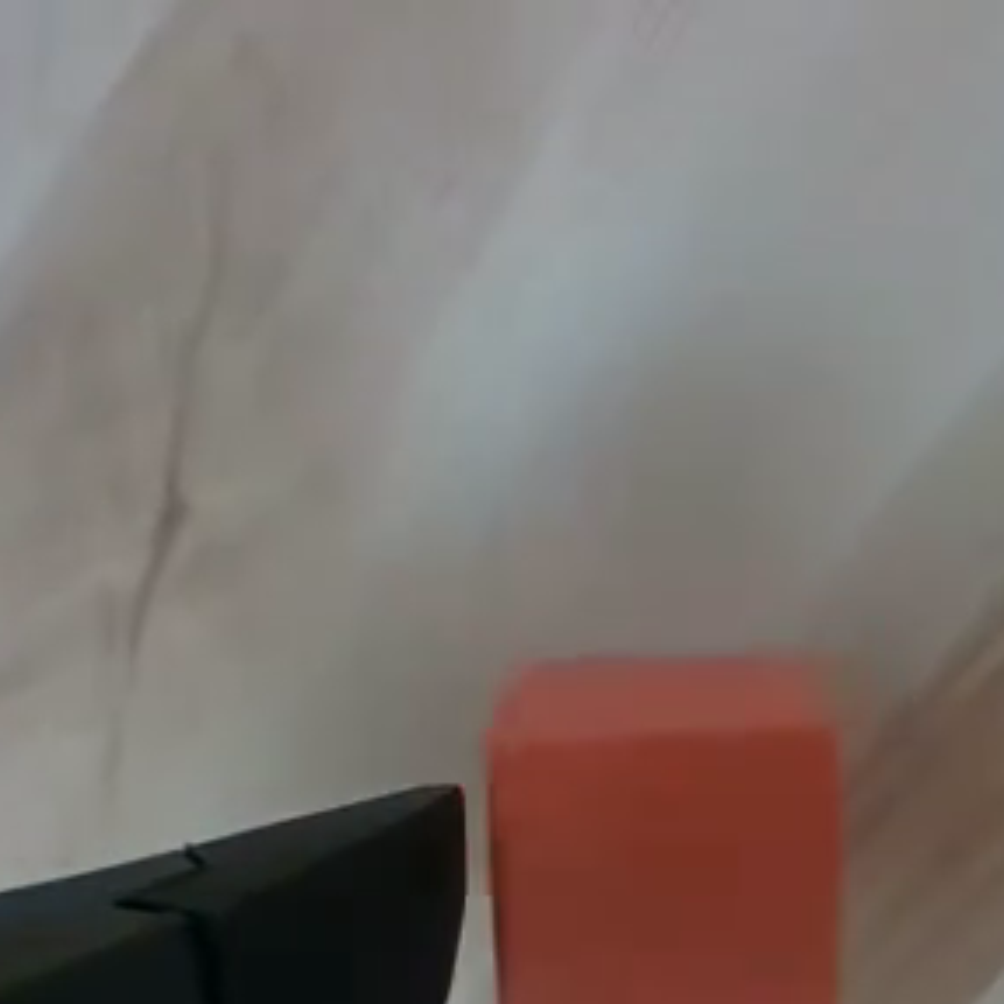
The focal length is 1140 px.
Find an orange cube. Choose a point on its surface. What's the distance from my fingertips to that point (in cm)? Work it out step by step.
Where the fingertips would meet: pixel (750, 838), depth ≈ 11.0 cm
Orange cube: pixel (662, 858), depth ≈ 9.6 cm
Forward = object depth - fingertip depth = 9.6 - 11.0 = -1.4 cm
Right of the fingertips ≈ -0.9 cm
Down from the fingertips ≈ -0.1 cm
Total distance = √(forward² + right² + down²) = √((-1.4)² + (-0.9)² + (-0.1)²) = 1.7 cm
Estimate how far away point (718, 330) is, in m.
0.12
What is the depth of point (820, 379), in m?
0.12
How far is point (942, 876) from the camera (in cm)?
13.1
